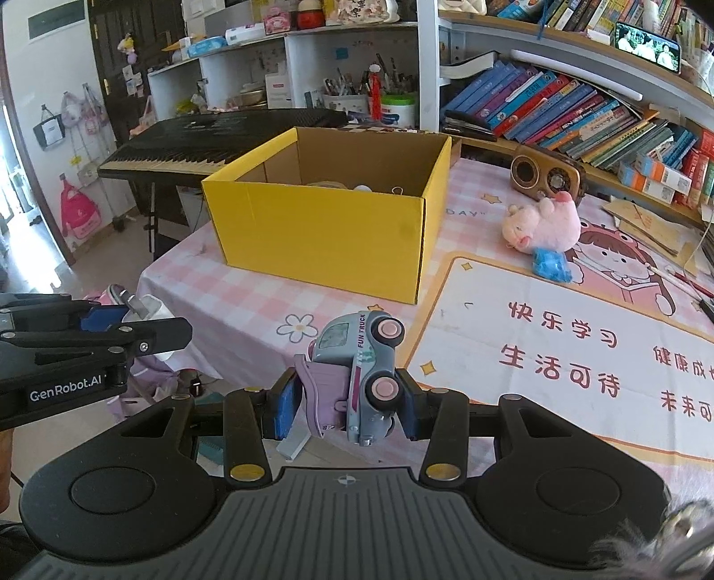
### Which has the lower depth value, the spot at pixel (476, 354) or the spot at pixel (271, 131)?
spot at pixel (476, 354)

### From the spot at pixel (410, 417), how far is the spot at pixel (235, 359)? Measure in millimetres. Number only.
304

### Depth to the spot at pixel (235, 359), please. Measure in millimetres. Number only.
363

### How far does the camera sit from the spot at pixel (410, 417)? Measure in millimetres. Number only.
98

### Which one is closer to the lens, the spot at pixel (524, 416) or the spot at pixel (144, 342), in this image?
spot at pixel (524, 416)

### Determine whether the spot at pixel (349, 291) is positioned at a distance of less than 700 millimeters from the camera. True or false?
True.

